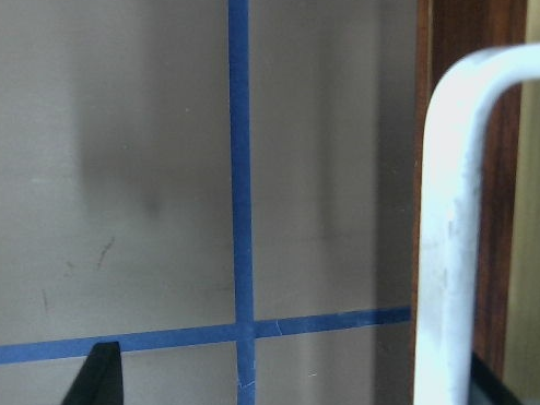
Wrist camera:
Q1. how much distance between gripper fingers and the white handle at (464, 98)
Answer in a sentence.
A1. The Euclidean distance from the gripper fingertips to the white handle at (464, 98) is 9.4 centimeters.

